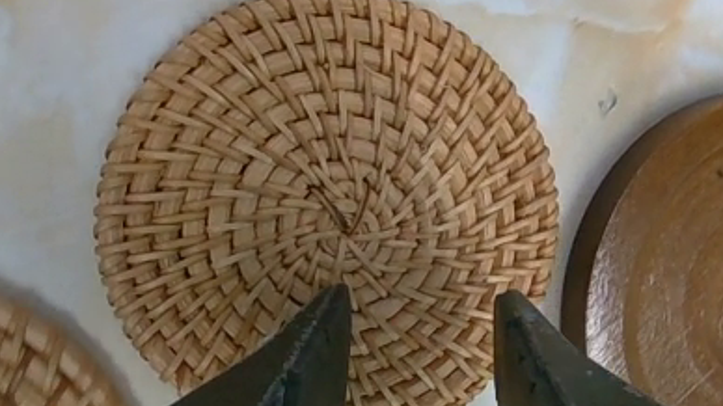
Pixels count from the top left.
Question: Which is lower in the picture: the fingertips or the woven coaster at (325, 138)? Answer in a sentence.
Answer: In the picture, the fingertips appear lower than the woven coaster at (325, 138).

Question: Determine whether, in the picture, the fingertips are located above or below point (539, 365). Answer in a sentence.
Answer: In the picture, the fingertips are above point (539, 365).

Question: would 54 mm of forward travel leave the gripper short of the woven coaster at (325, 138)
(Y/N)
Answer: N.

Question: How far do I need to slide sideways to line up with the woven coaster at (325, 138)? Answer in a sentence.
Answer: The side offset from the fingertips to the woven coaster at (325, 138) works out to 20 mm left.

